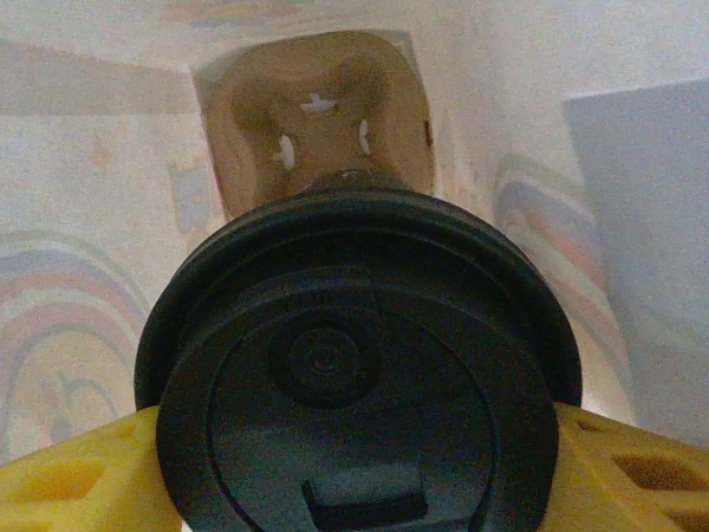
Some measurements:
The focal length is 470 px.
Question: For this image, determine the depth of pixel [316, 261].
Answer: 7.6 cm

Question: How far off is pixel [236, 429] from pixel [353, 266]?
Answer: 3.5 cm

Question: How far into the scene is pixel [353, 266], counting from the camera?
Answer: 7.2 cm

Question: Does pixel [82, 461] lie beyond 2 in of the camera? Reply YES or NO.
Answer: YES

